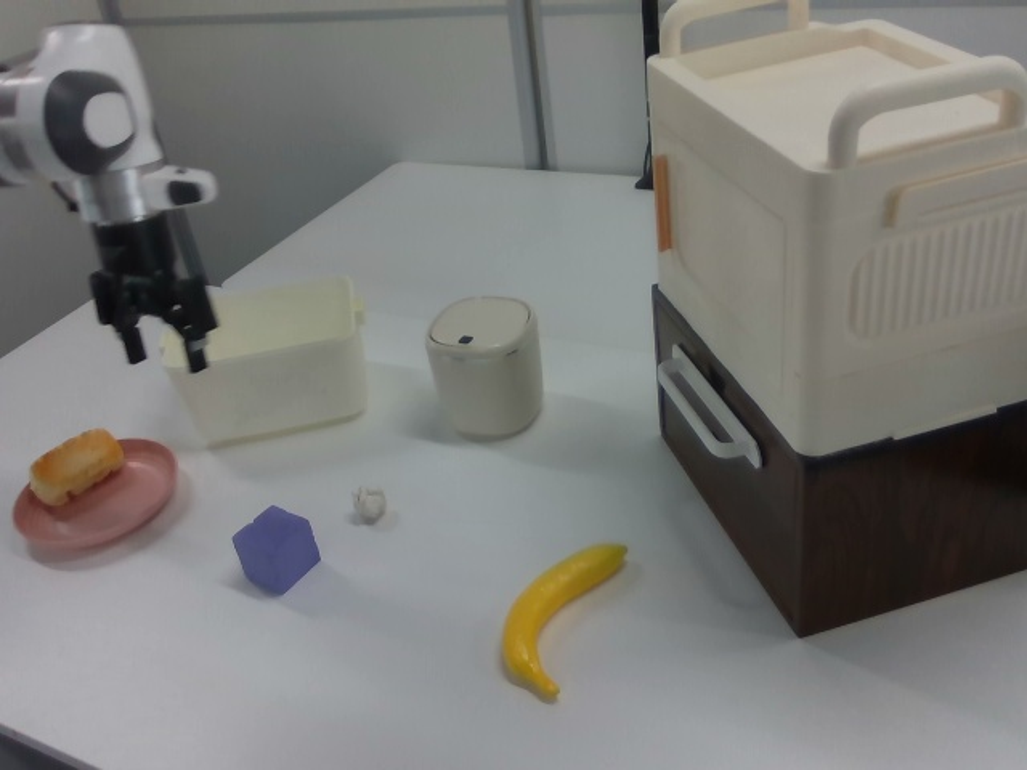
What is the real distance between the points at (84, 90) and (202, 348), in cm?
28.5
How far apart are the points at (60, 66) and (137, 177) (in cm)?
12.4
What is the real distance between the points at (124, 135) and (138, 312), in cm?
21.1
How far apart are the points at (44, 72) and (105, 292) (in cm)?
26.9
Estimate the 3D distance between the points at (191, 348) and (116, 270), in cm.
10.7
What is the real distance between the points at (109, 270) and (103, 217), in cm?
5.9
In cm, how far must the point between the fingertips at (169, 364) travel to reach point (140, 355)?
4.4
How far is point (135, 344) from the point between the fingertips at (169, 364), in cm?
4.8
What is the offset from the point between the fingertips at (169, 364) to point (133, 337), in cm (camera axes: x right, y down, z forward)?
-4.1, -3.0, 0.8
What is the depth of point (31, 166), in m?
0.837
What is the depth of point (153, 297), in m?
0.996
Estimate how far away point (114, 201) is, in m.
0.935
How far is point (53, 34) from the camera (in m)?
0.876
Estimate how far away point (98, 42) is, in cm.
88.5
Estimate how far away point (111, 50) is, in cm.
89.6
